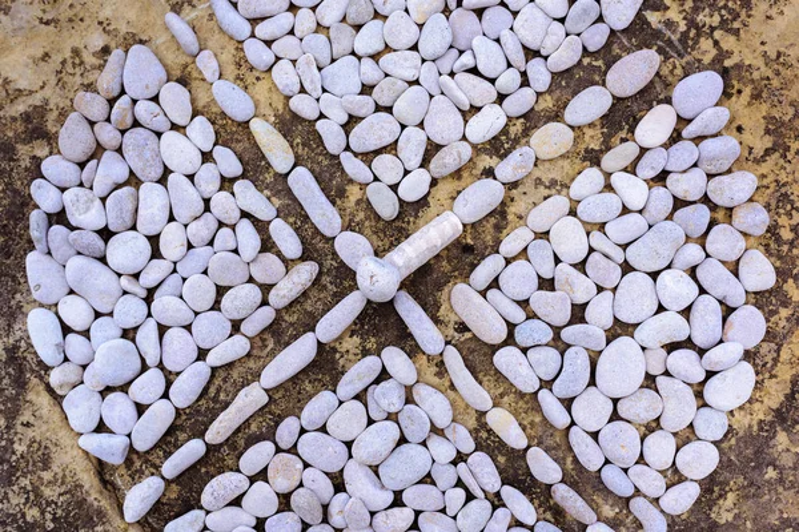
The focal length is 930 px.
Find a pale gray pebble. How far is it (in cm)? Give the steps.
Location: (143, 73)
Opposite edges: (139, 44), (145, 99)
Apparent span = √((145 - 139)² + (99 - 44)²) = 55 px
Physical span ≈ 3.0 cm
Distance = focal length · physical span / apparent span = 930 · 3.0 / 55 = 50.7 cm
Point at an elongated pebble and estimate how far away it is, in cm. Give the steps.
Location: (314, 202)
Opposite edges: (294, 169), (336, 234)
Apparent span = √((336 - 294)² + (234 - 169)²) = 77 px
Physical span ≈ 4.2 cm
Distance = focal length · physical span / apparent span = 930 · 4.2 / 77 = 50.7 cm
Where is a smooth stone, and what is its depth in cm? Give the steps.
Location: (621, 367)
Opposite edges: (611, 397), (630, 338)
Apparent span = √((630 - 611)² + (397 - 338)²) = 62 px
Physical span ≈ 3.3 cm
Distance = focal length · physical span / apparent span = 930 · 3.3 / 62 = 49.5 cm
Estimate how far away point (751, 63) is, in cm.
50.2
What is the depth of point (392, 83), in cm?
51.1
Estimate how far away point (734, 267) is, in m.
0.505
